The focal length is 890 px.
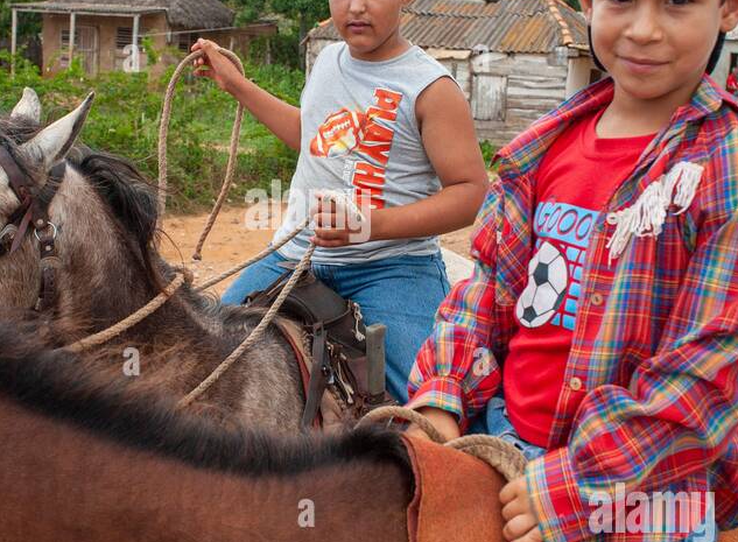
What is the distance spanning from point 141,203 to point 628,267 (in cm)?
197

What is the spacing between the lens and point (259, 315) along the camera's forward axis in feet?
10.3

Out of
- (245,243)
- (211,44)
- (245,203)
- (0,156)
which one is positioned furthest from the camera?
(245,203)

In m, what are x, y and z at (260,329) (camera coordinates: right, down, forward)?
(-0.36, 0.19, 2.88)

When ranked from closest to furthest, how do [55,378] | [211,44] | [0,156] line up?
[55,378], [0,156], [211,44]

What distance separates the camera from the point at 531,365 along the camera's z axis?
71.2 inches

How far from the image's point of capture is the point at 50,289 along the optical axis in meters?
2.81

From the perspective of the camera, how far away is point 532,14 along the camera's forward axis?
2411cm

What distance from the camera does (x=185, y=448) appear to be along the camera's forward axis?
147 centimetres

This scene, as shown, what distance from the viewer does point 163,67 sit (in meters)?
14.7

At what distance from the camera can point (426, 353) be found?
1.95 m

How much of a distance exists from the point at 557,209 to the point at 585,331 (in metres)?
0.31

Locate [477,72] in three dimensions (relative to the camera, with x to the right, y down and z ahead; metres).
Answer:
(2.76, -5.12, 23.12)

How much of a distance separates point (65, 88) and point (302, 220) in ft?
29.6

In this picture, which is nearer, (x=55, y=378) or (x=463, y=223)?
(x=55, y=378)

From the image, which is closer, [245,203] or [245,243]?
[245,243]

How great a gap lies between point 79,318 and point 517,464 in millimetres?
1782

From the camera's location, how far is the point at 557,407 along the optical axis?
5.52 ft

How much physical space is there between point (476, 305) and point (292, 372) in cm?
128

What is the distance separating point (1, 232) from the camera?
2.73 metres

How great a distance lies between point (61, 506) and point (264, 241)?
36.4ft

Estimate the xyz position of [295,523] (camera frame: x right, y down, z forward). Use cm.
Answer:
(-12, 41, 145)

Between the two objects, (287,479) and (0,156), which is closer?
(287,479)
